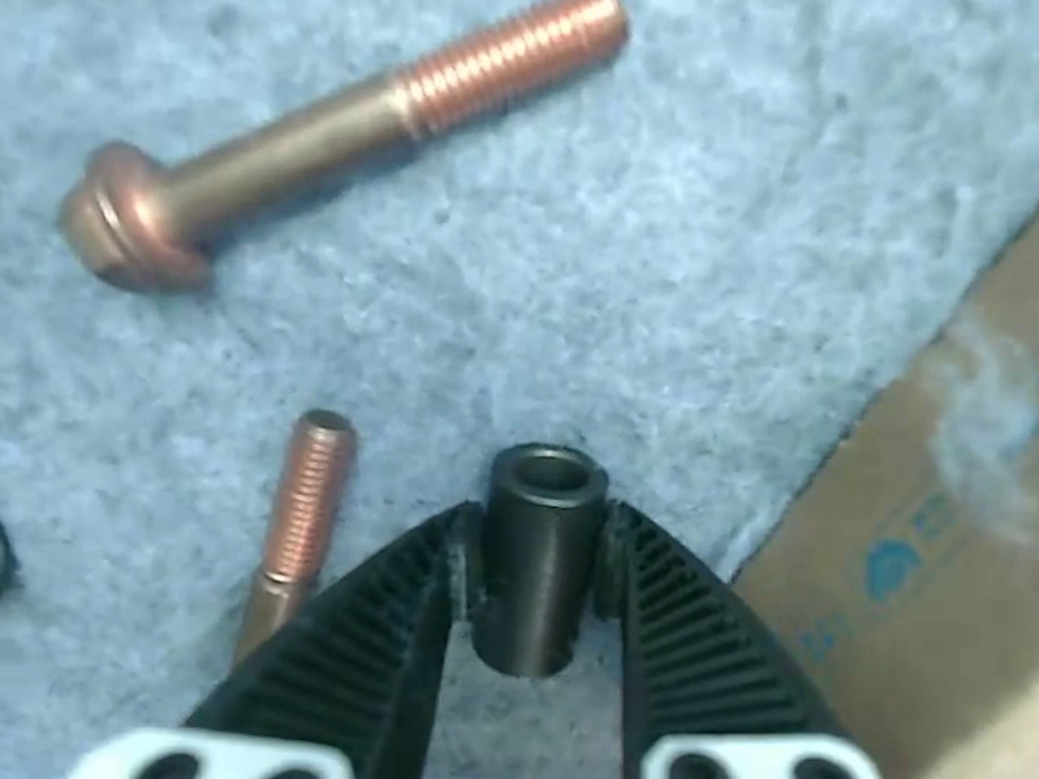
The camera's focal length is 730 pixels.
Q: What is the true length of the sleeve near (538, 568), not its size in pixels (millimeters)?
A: About 37 mm.
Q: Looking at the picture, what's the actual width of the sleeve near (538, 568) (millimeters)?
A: About 18 mm.
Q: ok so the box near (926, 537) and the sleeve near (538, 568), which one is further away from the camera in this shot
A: The sleeve.
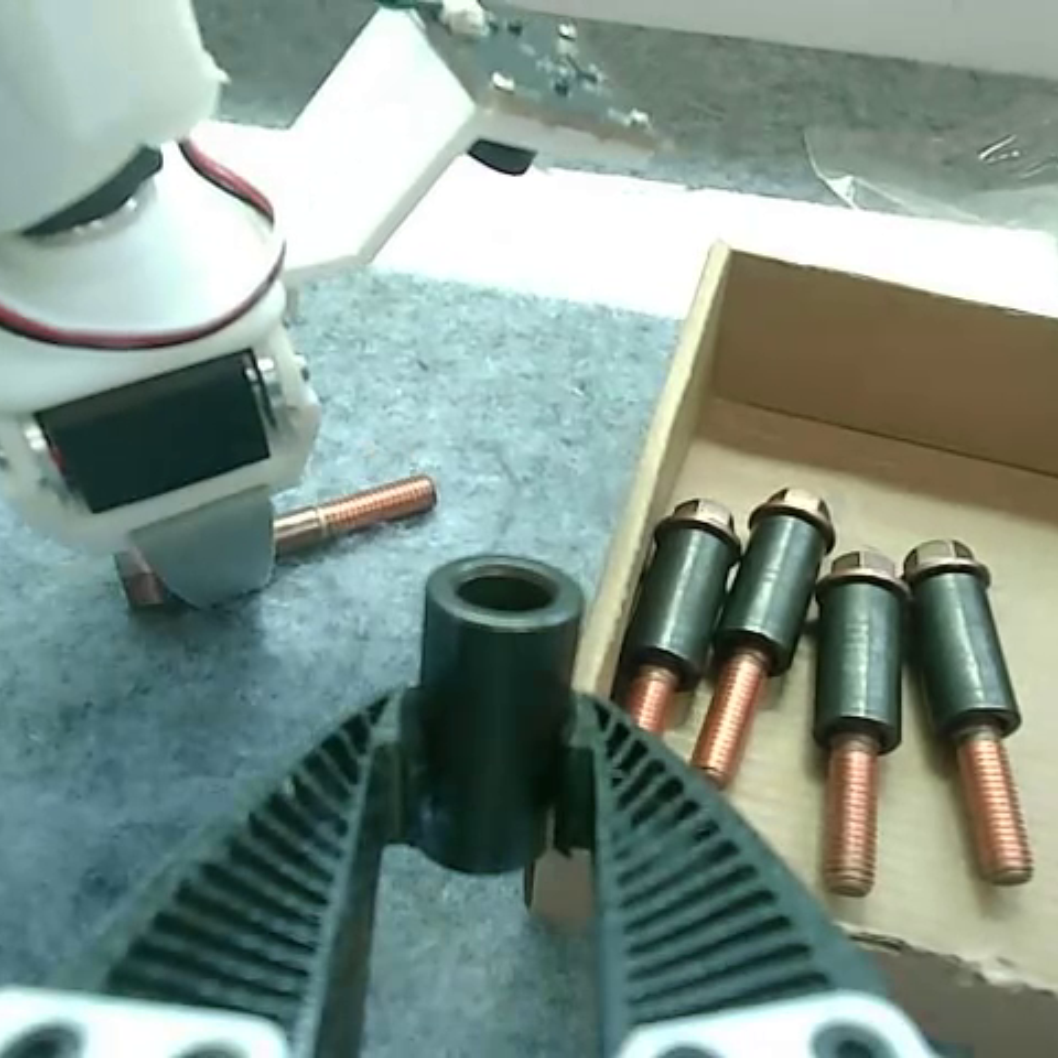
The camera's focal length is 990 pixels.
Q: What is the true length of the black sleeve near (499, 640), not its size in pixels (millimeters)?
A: About 40 mm.
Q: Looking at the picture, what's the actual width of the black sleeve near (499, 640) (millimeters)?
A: About 18 mm.
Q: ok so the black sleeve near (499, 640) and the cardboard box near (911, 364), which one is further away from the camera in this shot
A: The cardboard box.
